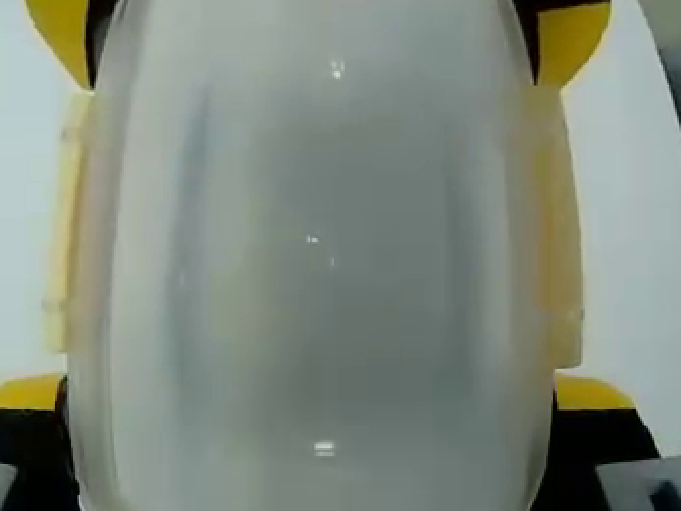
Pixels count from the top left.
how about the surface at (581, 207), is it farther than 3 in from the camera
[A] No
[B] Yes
B
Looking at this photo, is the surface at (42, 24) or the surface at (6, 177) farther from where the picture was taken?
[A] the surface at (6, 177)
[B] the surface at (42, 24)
A
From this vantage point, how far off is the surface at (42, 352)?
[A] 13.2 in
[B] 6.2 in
B
